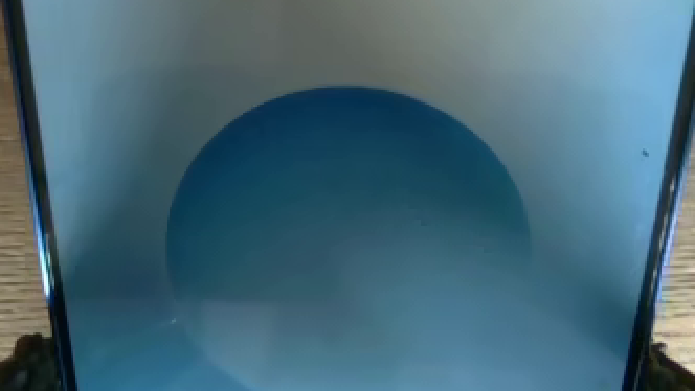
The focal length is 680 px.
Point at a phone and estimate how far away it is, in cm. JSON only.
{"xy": [356, 7], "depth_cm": 7.3}
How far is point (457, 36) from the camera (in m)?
0.074
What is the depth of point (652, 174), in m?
0.079
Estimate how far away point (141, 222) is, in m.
0.081
